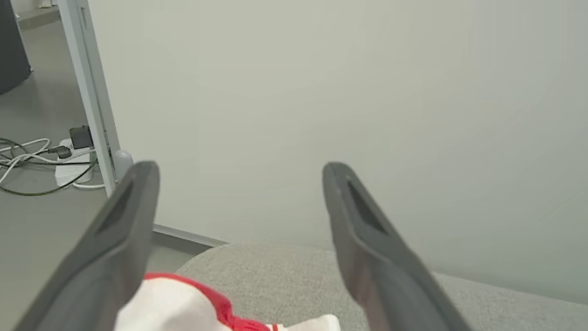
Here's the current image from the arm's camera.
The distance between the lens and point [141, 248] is 83 mm.
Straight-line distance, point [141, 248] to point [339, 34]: 496 mm.
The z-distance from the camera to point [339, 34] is 536 mm.
